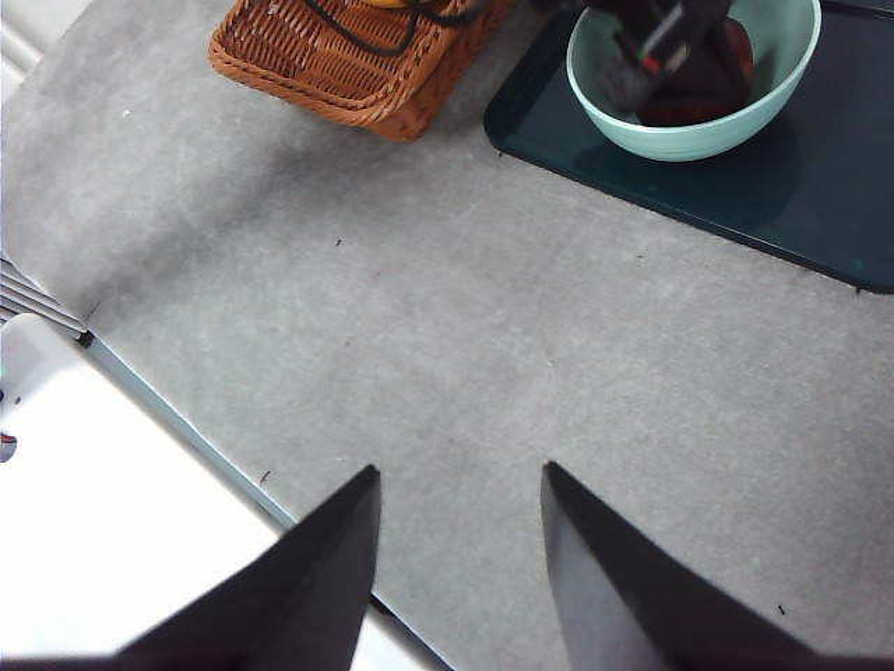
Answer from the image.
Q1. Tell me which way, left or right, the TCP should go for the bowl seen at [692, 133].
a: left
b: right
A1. b

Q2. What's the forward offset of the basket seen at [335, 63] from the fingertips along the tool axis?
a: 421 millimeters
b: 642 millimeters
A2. a

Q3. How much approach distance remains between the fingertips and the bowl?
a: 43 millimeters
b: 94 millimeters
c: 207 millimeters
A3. c

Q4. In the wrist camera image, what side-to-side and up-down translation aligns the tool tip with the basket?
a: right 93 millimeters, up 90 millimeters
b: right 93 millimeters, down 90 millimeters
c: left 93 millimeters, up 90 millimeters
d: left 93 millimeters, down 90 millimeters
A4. c

